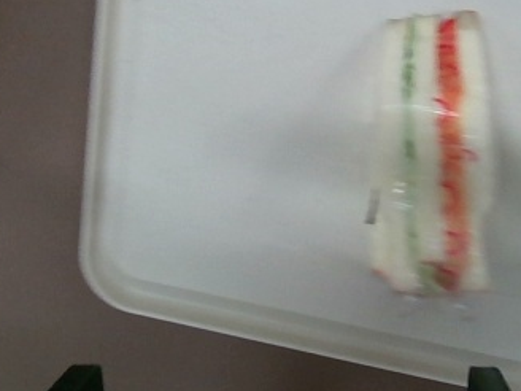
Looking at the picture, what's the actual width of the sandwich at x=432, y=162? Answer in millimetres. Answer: 60
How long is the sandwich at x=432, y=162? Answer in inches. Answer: 5.7
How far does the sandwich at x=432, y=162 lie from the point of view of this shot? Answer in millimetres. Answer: 297
